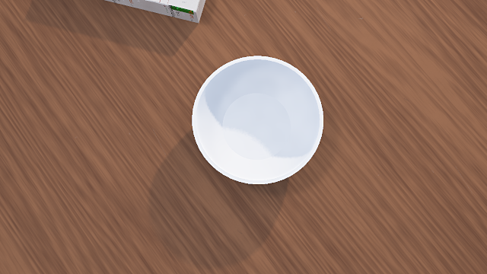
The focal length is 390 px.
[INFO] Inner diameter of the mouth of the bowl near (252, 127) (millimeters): 114 mm
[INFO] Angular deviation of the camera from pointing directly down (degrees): 10°
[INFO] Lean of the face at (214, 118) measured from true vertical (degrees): 49°
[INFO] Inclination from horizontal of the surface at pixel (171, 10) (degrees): 89°
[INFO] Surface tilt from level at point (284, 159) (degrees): 43°
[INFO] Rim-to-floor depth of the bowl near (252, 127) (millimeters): 35 mm
